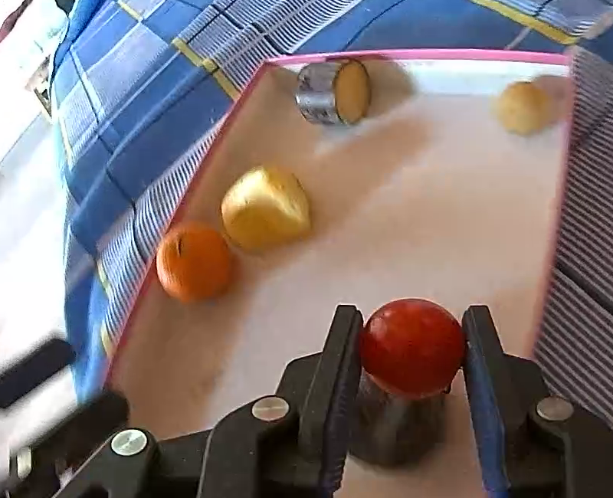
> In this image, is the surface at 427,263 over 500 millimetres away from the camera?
no
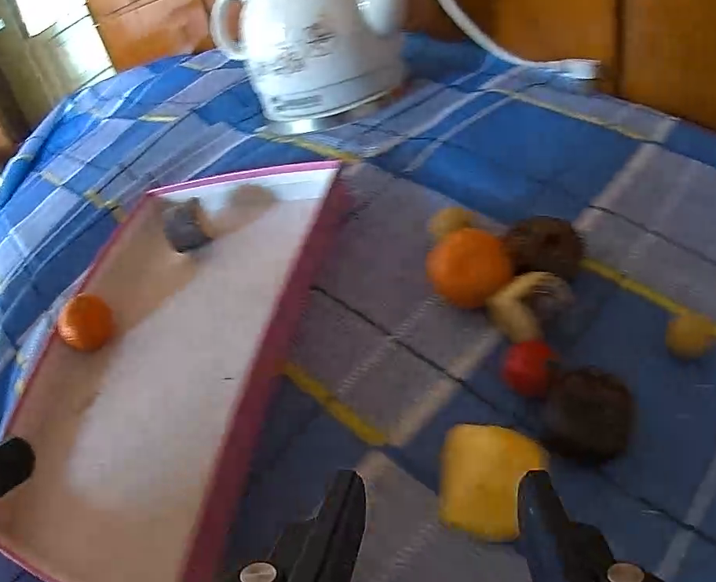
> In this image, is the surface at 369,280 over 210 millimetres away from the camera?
yes
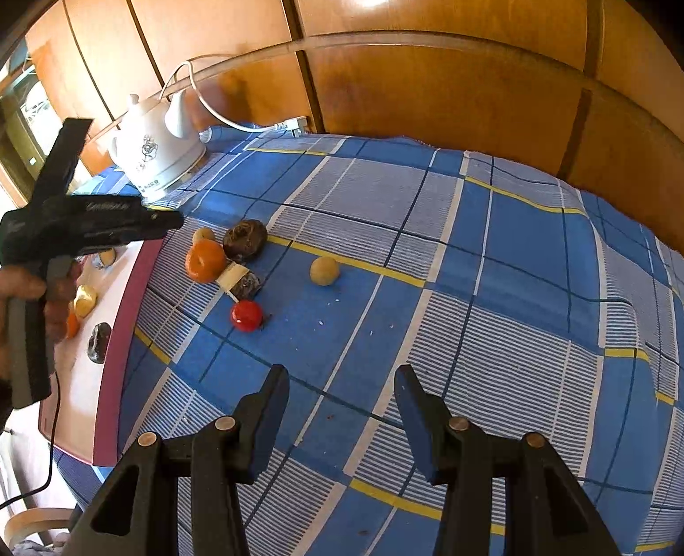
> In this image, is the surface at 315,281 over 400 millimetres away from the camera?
no
